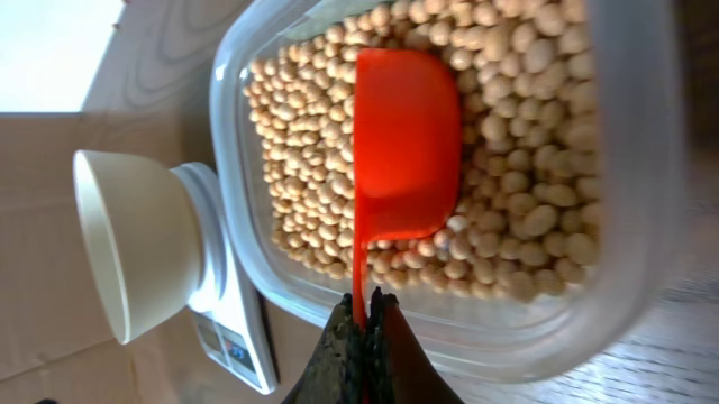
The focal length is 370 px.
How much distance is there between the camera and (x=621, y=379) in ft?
0.420

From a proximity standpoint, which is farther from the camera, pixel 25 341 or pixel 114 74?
pixel 25 341

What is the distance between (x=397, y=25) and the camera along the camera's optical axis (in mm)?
110

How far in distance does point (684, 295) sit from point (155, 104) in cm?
51.7

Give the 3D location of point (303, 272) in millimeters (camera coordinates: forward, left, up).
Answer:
(154, 22, -30)

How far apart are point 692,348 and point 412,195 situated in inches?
4.04

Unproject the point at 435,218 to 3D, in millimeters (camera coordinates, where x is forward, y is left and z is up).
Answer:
(99, -22, -5)

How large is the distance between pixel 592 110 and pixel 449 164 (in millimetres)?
34

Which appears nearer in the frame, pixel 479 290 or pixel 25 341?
pixel 479 290

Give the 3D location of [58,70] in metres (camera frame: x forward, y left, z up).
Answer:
(0.657, 0.541, 0.237)

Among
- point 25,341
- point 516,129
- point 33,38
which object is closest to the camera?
point 516,129

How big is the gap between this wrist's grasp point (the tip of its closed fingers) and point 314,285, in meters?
0.053

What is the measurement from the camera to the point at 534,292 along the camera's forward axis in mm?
88

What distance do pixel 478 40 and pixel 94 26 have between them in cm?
63.6

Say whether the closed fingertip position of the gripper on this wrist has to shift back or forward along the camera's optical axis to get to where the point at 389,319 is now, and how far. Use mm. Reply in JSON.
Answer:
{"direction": "back", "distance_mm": 21}

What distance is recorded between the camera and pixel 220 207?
31.3 centimetres

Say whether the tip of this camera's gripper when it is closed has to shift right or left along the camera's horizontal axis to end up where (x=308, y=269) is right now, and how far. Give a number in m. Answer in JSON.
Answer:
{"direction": "left", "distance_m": 0.020}

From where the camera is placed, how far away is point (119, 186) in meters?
0.266

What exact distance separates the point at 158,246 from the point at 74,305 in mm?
886

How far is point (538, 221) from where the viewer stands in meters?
0.085

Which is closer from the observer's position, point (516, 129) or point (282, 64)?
point (516, 129)

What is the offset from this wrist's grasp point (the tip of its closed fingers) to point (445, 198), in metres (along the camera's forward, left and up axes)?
(0.004, -0.024, 0.035)

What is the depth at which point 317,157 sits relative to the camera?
0.473ft

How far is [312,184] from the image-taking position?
0.149m

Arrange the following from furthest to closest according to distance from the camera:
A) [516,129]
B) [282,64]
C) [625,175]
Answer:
[282,64] > [516,129] > [625,175]

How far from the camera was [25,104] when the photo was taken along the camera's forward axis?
0.815 meters

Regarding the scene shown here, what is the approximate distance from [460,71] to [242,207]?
0.116 metres
